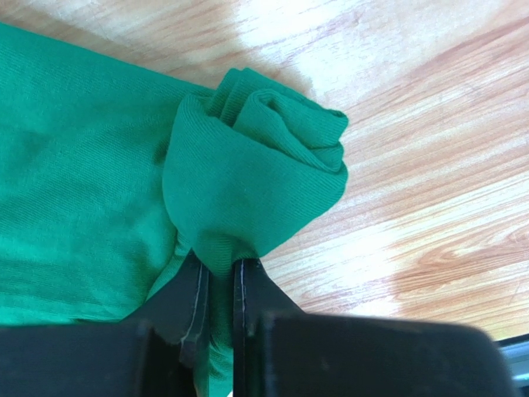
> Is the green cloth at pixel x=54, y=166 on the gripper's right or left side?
left
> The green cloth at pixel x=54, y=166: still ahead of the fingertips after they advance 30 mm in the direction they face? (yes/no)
no
